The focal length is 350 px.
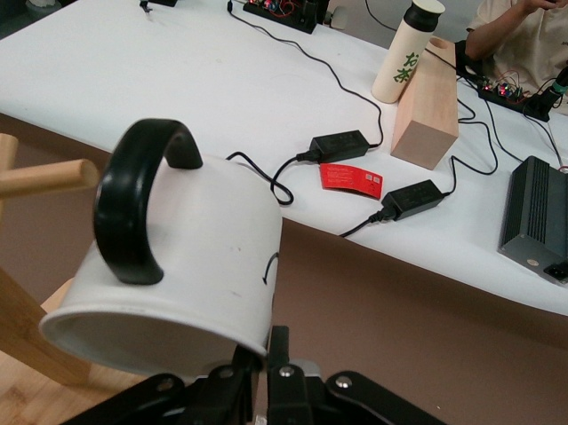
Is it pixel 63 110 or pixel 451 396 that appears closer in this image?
pixel 451 396

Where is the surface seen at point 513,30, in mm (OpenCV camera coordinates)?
(654, -520, 974)

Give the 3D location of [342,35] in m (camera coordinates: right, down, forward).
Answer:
(0.164, -0.494, 0.961)

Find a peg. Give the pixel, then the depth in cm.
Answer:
[50,176], 11.5 cm

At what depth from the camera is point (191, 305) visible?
0.110 m

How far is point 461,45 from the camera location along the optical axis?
1110 mm

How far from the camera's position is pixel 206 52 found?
77.4 centimetres

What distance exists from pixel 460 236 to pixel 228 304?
0.587 m

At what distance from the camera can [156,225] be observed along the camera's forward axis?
119 millimetres

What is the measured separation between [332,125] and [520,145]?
479 millimetres

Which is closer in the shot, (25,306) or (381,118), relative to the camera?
(25,306)

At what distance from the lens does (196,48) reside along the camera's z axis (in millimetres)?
778

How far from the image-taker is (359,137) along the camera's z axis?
662mm

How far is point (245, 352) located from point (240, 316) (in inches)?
0.82

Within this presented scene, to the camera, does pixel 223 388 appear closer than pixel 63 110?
Yes

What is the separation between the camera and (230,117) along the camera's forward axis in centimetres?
66.3

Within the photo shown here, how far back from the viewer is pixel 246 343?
121 mm

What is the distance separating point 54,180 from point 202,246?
53 millimetres
